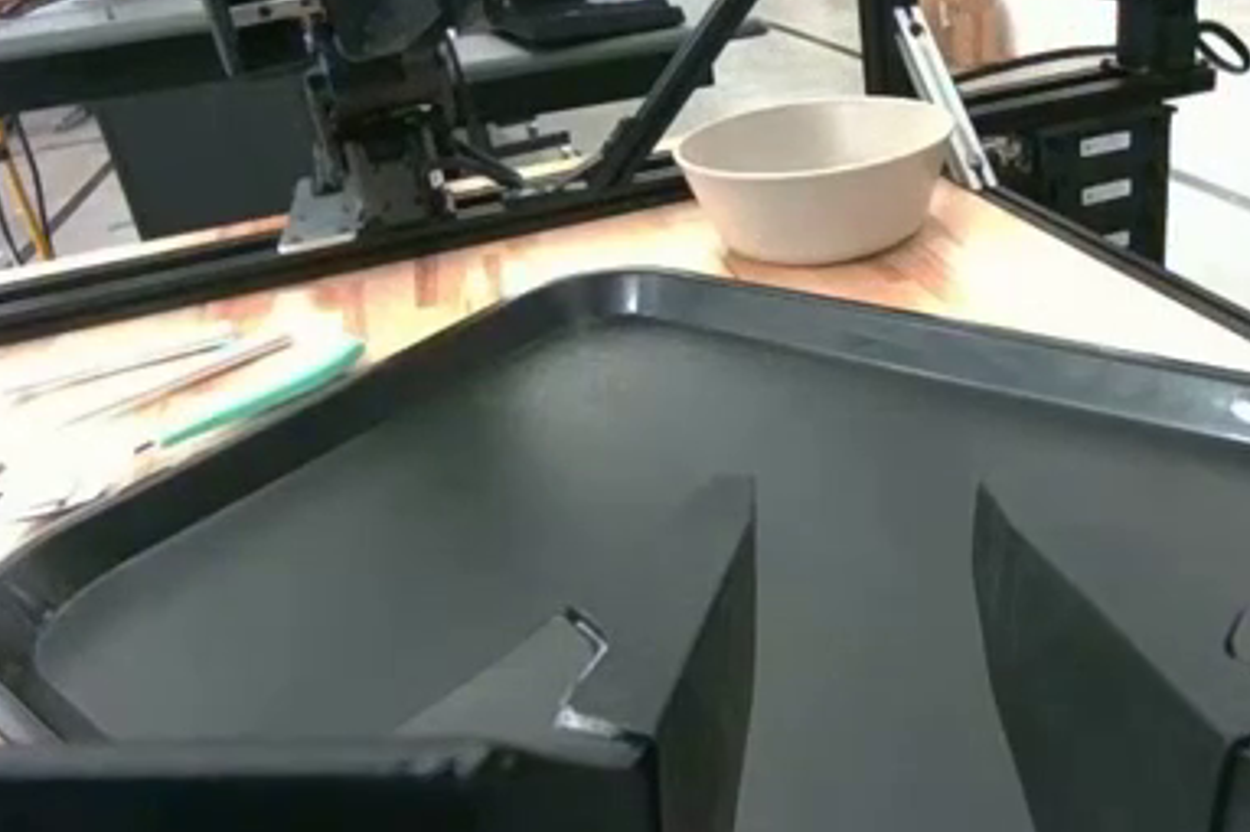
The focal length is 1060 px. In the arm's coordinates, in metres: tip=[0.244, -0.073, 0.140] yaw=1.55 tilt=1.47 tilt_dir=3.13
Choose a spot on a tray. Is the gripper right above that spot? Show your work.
Tray: at (370, 523)
Going straight down, the gripper lands: below the image
Gap right in the image ≈ -0.188 m
Gap up in the image ≈ 0.254 m
Image right, in the arm's axes = (cos(yaw), sin(yaw)) = (cos(1.55), sin(1.55)) = (0.021, 1.000)
Image up, in the arm's axes = (-sin(yaw), cos(yaw)) = (-1.000, 0.021)
Move = gap right × image right + gap up × image up = -0.188 × (0.021, 1.000) + 0.254 × (-1.000, 0.021) = (-0.258, -0.183) m
Goal = tip + move = (0.244, -0.073) + (-0.258, -0.183) = (-0.014, -0.256) m
Length of the move = √((-0.258)² + (-0.183)²) = 0.316 m
Lined up (within 0.02 m)? 0.316 ≥ 0.02, so no
